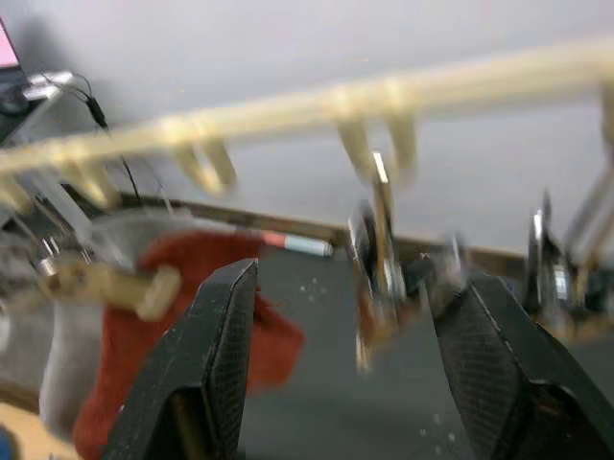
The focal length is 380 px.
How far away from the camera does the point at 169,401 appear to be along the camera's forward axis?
0.057m

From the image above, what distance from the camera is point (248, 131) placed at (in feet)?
0.261

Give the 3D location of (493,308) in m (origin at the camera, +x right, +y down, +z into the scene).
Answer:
(0.036, 0.016, 0.072)

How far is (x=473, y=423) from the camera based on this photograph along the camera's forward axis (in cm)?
7.5

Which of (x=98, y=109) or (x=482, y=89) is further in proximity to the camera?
(x=98, y=109)

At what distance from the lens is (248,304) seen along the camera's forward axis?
8.9 cm

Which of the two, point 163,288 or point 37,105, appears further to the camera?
point 37,105

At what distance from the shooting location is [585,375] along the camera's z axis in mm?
60

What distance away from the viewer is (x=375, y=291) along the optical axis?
0.294 feet

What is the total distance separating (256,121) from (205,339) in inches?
1.76

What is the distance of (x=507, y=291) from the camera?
0.077 m

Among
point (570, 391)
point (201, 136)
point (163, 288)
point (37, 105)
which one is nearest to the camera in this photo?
point (570, 391)

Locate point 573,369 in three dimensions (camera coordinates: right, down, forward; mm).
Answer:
(44, 24, 61)

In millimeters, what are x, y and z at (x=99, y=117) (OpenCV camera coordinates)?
(-524, -274, 932)

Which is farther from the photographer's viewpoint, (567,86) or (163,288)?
(163,288)

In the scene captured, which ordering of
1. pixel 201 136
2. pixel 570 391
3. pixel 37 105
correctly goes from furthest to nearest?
pixel 37 105, pixel 201 136, pixel 570 391

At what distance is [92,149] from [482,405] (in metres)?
0.106

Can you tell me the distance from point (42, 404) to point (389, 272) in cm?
19.4

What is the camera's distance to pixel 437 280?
0.085 meters

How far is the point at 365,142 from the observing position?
6.6cm

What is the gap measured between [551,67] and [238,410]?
0.096 metres

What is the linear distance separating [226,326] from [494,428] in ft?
0.174

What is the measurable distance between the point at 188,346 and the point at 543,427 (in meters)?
0.061
